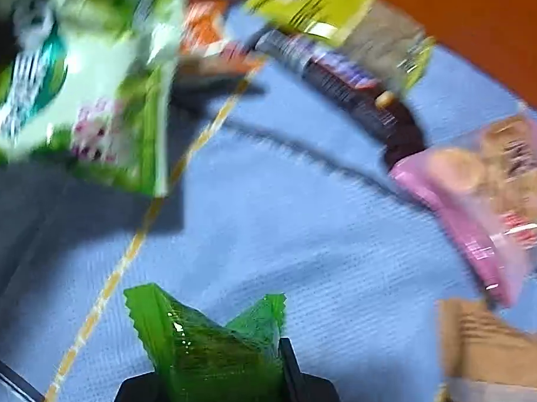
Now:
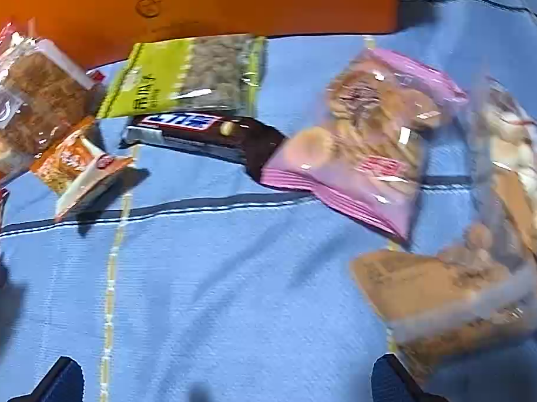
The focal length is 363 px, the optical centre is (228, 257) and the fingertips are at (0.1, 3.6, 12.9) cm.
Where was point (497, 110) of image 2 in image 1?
out of view
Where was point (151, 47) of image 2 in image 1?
out of view
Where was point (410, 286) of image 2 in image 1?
[504, 355]
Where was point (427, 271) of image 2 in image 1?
[526, 349]
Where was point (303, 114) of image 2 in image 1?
[455, 134]
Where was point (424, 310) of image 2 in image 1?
[506, 383]
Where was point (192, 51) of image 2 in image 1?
[370, 6]
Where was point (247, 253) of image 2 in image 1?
[346, 235]
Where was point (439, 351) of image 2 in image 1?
out of view
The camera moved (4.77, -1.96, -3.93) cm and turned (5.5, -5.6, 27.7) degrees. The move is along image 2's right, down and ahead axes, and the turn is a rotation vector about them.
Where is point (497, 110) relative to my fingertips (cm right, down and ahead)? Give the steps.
Same point in image 1: out of view, so can't triangulate
Depth by eye: about 11.4 cm
Right of the camera: about 11.5 cm
Down from the camera: about -6.3 cm
Offset = (right, down, depth) - fingertips = (11.5, -6.3, 11.4) - (0.1, 3.6, 12.9) = (11.4, -9.9, -1.5) cm
Is that point where the fingertips would close? no
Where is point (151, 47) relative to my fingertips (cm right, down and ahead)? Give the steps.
Same point in image 1: out of view, so can't triangulate
Depth by eye: about 22.7 cm
Right of the camera: about -5.6 cm
Down from the camera: about -15.3 cm
Offset = (right, down, depth) - fingertips = (-5.6, -15.3, 22.7) - (0.1, 3.6, 12.9) = (-5.7, -18.9, 9.8) cm
Is that point where the fingertips would close? no
